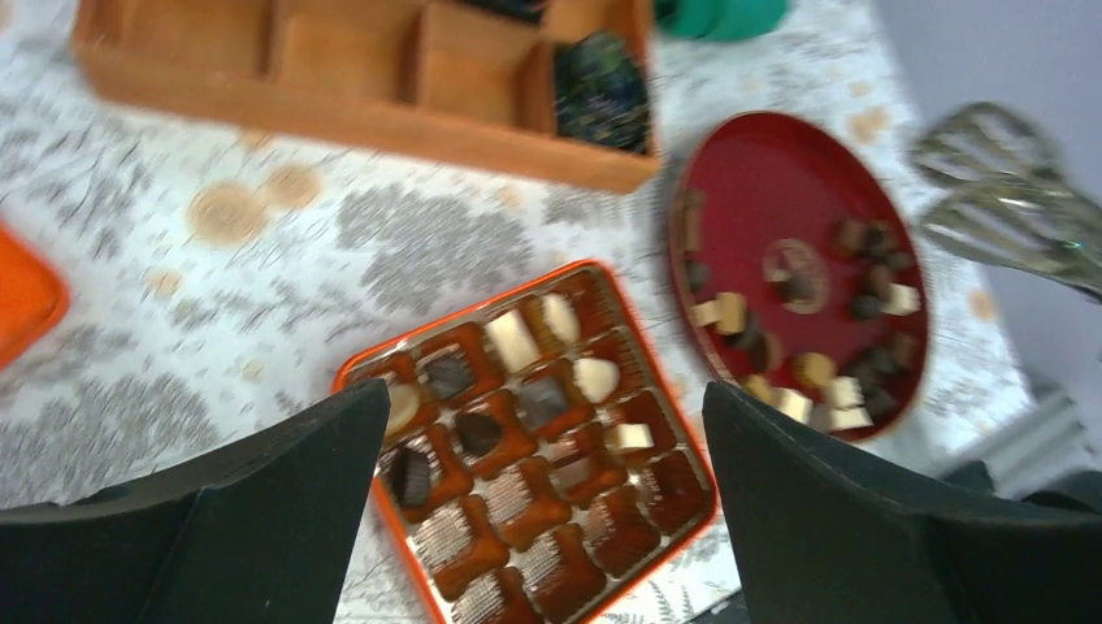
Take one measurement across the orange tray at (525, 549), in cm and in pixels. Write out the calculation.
Actual size ≈ 18.4 cm
Edge pixels: (389, 528), (669, 394)
Size in pixels = √((669 - 389)² + (528 - 394)²) = 310 px
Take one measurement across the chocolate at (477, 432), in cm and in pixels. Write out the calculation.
Actual size ≈ 2.9 cm
Edge pixels: (459, 414), (493, 448)
Size in pixels = √((493 - 459)² + (448 - 414)²) = 48 px
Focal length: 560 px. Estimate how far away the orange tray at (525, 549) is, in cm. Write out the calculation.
Depth = focal length × actual size / size in pixels = 560 × 18.4 / 310 = 33.2 cm
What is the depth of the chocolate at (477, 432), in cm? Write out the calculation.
Depth = focal length × actual size / size in pixels = 560 × 2.9 / 48 = 33.8 cm
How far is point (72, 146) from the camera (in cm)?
30.0
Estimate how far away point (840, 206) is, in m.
0.553
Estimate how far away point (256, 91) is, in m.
0.306
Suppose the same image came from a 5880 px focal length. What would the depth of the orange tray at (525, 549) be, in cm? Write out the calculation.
Depth = focal length × actual size / size in pixels = 5880 × 18.4 / 310 = 349.0 cm
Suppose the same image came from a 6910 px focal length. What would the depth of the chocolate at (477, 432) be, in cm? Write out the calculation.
Depth = focal length × actual size / size in pixels = 6910 × 2.9 / 48 = 417.5 cm
